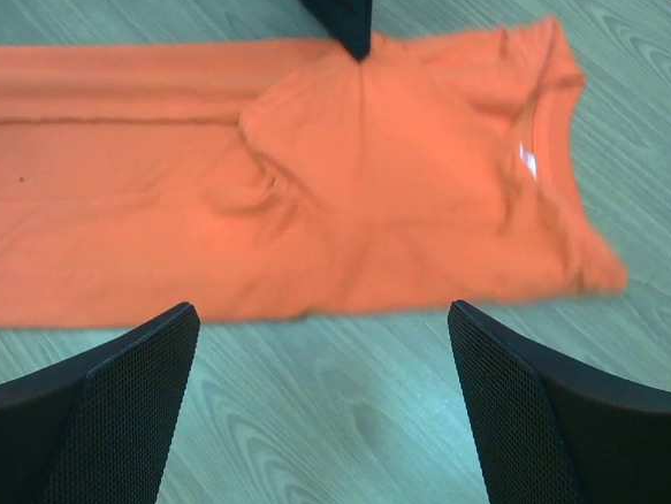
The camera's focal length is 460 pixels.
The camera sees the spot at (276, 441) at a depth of 306 mm.
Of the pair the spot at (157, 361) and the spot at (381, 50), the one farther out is the spot at (381, 50).
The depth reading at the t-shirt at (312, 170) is 356 mm.
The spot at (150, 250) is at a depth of 342 mm.
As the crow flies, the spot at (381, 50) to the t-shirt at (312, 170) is 126 mm.
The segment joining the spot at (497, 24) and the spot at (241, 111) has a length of 235 mm.
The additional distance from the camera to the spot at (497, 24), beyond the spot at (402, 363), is 75 mm.
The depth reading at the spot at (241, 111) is 372 mm.
